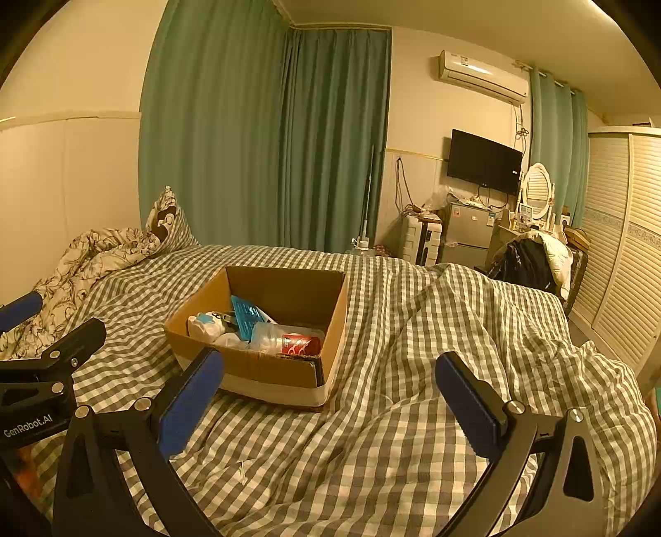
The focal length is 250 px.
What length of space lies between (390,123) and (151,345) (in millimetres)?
2298

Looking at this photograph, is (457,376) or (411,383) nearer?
(457,376)

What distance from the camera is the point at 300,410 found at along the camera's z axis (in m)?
0.292

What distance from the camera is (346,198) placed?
2.248 metres

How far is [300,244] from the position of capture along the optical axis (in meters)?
2.467

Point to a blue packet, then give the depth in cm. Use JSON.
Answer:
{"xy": [246, 316], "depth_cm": 36.3}

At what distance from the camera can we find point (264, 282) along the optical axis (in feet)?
1.408

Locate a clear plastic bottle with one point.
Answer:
(265, 336)

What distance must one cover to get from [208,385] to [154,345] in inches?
14.07

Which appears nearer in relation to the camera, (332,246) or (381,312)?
(381,312)

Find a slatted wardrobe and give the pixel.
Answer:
(619, 248)

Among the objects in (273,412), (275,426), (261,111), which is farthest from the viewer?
(261,111)

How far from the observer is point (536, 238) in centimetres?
100.6

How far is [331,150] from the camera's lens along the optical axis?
6.880ft

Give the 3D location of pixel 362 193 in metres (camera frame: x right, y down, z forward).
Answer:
(0.283, -0.758, 2.206)

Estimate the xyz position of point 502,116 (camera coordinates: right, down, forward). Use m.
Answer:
(1.591, -1.489, 1.607)

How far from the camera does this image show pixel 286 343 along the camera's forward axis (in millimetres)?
290

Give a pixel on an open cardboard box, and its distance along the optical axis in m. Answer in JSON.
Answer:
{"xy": [256, 368], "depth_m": 0.259}

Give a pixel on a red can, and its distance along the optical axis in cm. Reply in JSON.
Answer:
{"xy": [301, 343], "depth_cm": 29.8}

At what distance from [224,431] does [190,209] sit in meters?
1.138

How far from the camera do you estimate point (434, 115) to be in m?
1.773

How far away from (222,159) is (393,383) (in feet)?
4.761
